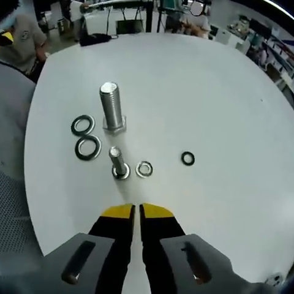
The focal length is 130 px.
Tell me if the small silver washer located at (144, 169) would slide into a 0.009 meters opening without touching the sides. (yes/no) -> no
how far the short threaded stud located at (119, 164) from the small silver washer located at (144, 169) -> Just about 0.050 meters.
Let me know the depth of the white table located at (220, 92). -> I'd say 0.215 meters.
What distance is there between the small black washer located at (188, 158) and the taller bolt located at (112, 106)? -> I'd say 0.111 meters.
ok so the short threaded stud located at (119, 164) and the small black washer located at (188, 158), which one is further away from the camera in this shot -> The small black washer, by depth.
